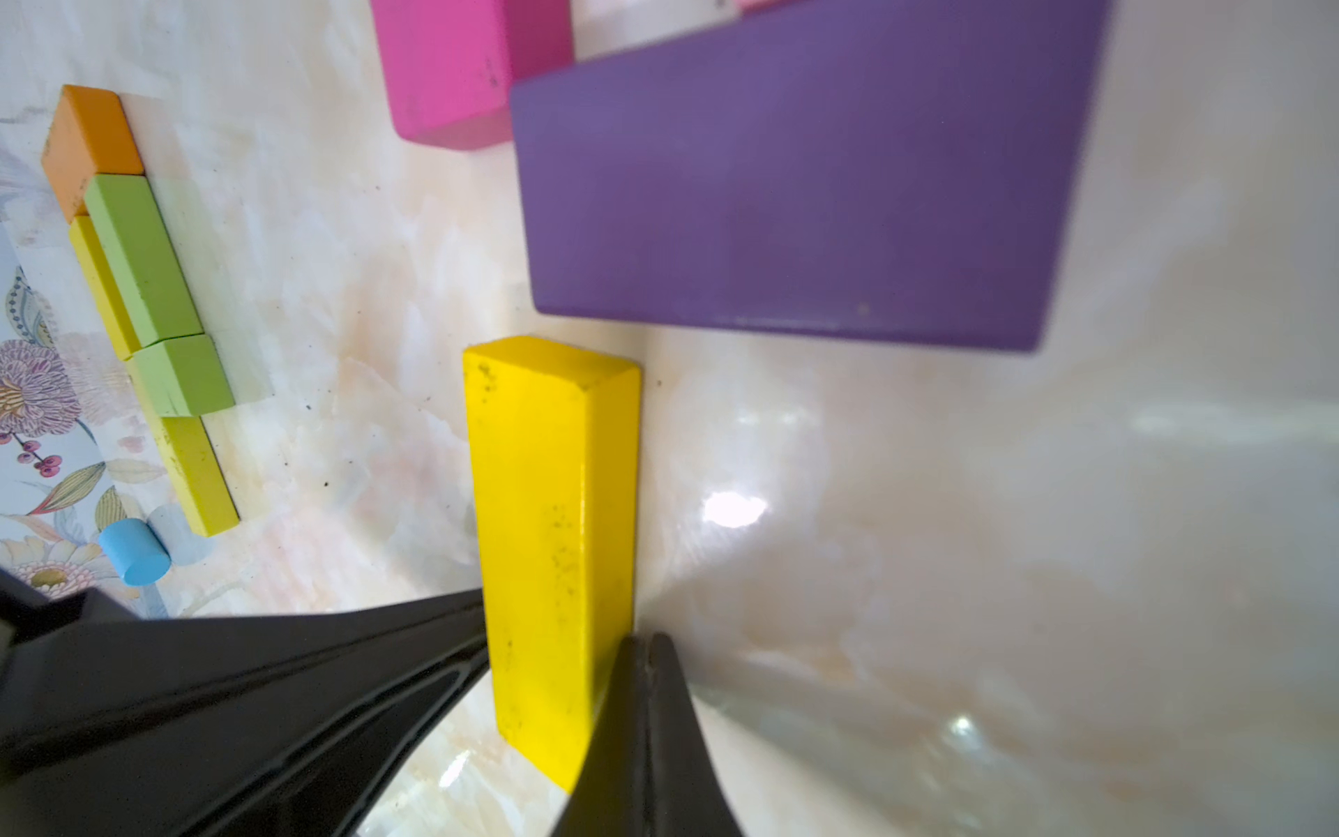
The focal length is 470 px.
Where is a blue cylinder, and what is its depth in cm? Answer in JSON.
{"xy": [137, 553], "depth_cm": 38.9}
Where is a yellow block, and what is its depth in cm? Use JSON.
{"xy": [551, 396], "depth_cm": 7.2}
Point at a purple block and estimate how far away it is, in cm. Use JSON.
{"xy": [811, 169], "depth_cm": 4.6}
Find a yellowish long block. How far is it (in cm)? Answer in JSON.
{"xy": [178, 434], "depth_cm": 23.0}
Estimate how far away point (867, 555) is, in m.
0.068
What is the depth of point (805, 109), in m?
0.045
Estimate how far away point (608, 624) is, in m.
0.087
